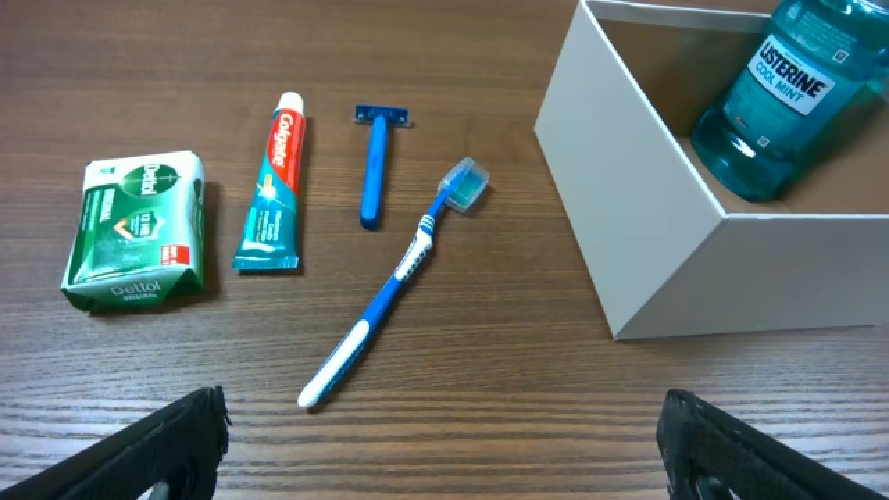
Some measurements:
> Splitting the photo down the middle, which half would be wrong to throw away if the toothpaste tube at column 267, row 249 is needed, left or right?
Left.
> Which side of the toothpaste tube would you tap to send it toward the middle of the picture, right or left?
Left.
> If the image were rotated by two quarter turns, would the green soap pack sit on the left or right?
Right.
